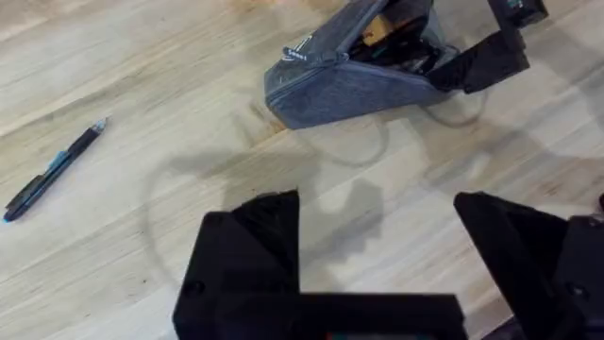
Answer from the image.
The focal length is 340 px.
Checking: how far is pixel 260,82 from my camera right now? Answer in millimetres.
411 millimetres
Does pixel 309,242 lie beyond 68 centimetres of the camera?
nope
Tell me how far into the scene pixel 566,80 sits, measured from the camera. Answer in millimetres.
477 millimetres
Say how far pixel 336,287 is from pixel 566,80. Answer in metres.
0.425 metres
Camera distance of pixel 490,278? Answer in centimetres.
45.0 centimetres
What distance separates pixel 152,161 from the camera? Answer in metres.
0.390 metres
